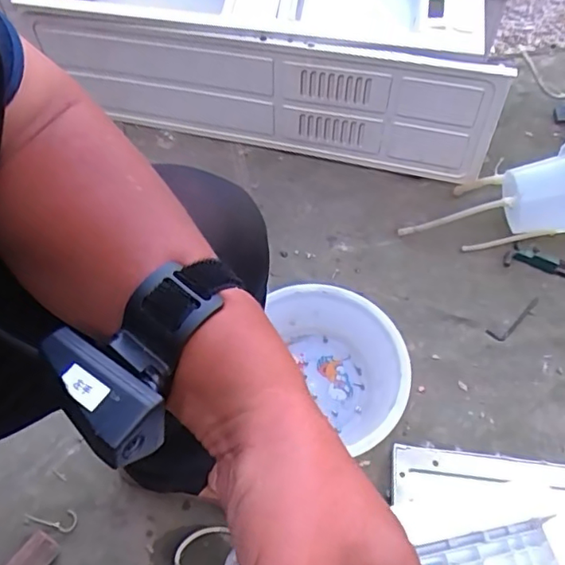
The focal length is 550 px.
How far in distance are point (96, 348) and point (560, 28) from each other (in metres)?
1.41

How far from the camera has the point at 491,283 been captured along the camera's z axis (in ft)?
2.94

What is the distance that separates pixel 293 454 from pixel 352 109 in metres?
0.88

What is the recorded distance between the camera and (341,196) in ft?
3.46

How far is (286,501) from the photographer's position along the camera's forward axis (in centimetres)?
21.7

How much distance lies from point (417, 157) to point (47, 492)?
81.2 centimetres

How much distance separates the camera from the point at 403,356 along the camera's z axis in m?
0.76

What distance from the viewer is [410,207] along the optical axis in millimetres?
1009

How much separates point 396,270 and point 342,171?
26.5cm

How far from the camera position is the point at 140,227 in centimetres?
28.0

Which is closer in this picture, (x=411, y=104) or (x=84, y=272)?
(x=84, y=272)

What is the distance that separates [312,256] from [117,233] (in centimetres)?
68.8

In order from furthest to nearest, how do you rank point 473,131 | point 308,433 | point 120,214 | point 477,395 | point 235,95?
point 235,95, point 473,131, point 477,395, point 120,214, point 308,433

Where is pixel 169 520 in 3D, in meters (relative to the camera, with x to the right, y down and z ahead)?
(-0.144, 0.305, 0.705)

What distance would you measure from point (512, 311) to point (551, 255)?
0.439 feet

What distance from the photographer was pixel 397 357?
0.76 metres

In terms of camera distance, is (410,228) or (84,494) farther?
(410,228)

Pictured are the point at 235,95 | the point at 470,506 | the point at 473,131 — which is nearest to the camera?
the point at 470,506

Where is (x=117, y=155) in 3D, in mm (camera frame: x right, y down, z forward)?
(-89, -69, 296)

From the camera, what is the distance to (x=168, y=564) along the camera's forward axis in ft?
2.23

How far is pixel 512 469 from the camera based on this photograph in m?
0.71

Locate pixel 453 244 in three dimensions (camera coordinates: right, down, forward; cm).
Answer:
(29.6, -6.5, 94.1)

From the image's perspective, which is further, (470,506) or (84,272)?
(470,506)
